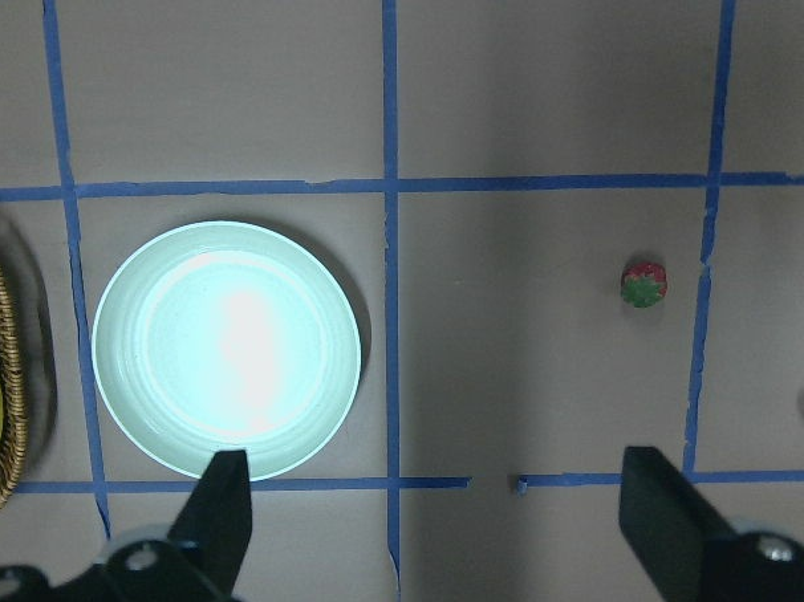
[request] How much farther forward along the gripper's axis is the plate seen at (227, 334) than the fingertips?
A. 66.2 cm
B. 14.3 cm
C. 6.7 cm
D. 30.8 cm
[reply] D.
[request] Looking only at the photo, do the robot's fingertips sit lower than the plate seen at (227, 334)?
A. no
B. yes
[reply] B.
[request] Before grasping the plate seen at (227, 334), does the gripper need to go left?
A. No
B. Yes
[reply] B.
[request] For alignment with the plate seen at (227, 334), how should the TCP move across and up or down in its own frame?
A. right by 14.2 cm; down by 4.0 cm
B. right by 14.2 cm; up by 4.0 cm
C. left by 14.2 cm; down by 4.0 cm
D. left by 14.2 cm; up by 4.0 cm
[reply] C.
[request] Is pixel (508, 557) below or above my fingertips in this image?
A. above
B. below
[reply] B.
